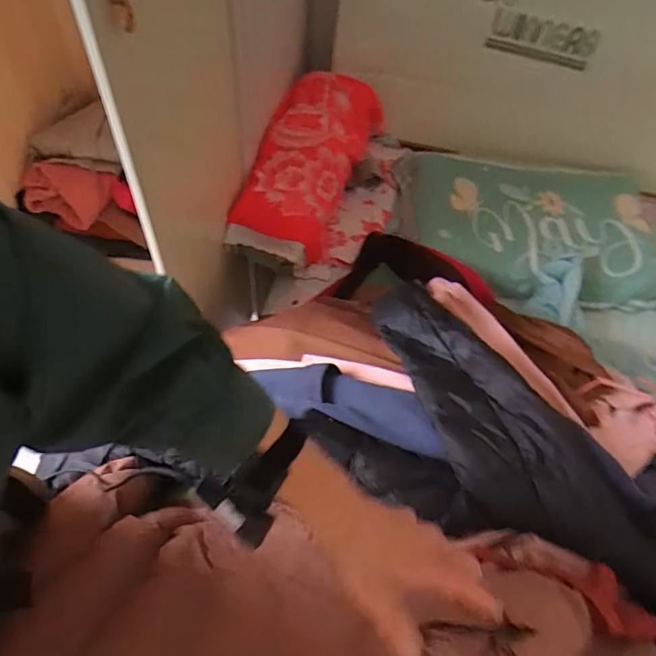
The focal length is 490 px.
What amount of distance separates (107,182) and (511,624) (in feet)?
4.633

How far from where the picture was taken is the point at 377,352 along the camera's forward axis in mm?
835

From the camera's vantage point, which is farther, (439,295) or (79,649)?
(439,295)

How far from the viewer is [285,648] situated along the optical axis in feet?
1.659

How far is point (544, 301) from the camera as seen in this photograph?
1.117 metres

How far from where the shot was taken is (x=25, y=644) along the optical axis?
49.8 centimetres

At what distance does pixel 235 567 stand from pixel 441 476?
0.267 metres

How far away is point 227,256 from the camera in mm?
1145

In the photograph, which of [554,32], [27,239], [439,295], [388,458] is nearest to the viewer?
[27,239]

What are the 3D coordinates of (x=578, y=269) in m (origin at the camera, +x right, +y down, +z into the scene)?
(0.560, -0.130, 1.104)

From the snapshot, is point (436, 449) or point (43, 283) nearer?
point (43, 283)

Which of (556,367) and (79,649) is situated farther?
(556,367)

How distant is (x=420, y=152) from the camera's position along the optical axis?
1318 mm

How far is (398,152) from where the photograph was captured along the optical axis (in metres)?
1.321

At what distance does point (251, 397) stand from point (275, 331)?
1.663 ft

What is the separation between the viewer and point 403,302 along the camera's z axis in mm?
869

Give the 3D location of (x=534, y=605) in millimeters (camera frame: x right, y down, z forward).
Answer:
(190, 256, 456)

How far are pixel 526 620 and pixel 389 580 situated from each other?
0.485ft

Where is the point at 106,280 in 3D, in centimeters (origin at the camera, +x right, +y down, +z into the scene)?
(-15.0, -3.2, 33.5)

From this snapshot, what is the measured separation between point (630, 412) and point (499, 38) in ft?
2.948

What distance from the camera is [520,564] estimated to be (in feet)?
1.772

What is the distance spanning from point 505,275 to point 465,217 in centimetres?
16.2

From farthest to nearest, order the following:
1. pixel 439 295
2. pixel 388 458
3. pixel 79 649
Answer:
pixel 439 295
pixel 388 458
pixel 79 649
